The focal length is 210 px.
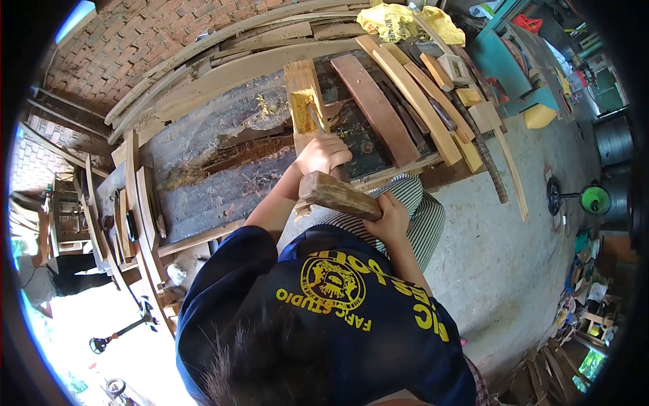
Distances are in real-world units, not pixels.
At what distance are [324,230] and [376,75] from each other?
18.36 inches

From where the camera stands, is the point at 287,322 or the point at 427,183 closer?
the point at 287,322

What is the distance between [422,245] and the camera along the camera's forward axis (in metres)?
0.612

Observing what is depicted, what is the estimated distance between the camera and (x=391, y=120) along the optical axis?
0.475m

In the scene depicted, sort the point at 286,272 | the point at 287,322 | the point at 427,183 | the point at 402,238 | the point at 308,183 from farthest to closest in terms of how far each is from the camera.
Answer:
the point at 427,183
the point at 402,238
the point at 308,183
the point at 286,272
the point at 287,322

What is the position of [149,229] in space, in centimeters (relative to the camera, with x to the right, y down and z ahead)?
(-56.2, 8.1, 47.7)

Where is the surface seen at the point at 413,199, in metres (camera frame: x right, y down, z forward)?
(0.287, -0.013, 0.645)

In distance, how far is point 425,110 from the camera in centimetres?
47.4

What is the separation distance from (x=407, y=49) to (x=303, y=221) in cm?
100.5

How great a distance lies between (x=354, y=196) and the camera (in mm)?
356

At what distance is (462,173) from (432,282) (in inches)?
34.31

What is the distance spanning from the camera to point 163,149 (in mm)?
526

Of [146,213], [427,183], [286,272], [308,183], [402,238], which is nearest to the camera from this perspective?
[286,272]

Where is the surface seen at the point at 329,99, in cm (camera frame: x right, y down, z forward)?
(0.9, -29.2, 53.1)

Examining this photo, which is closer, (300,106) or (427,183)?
(300,106)

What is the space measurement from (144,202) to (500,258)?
2196 mm

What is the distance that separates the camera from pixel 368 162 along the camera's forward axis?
20.07 inches

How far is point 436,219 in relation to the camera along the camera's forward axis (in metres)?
0.660

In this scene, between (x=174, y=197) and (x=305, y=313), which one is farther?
(x=174, y=197)

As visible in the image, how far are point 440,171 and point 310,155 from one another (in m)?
0.617

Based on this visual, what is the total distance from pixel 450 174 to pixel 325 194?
628 mm

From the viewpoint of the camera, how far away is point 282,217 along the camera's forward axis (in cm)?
42.3

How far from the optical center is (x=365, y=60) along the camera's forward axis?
51.7 cm
